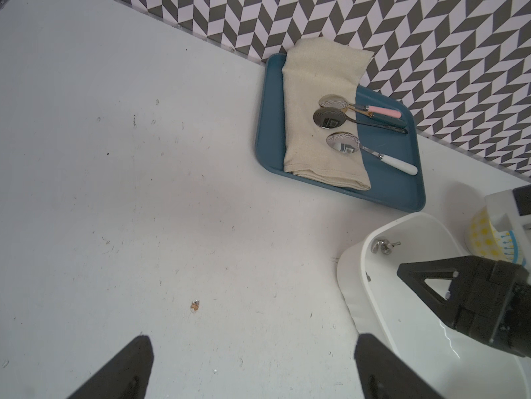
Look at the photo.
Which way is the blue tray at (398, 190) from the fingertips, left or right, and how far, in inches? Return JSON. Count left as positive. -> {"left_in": -11.3}
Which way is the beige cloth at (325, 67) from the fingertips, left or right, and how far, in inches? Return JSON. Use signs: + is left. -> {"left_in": -6.2}
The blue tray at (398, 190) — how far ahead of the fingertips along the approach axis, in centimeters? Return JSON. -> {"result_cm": 30.1}
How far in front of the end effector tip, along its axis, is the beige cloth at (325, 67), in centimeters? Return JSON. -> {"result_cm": 38.5}
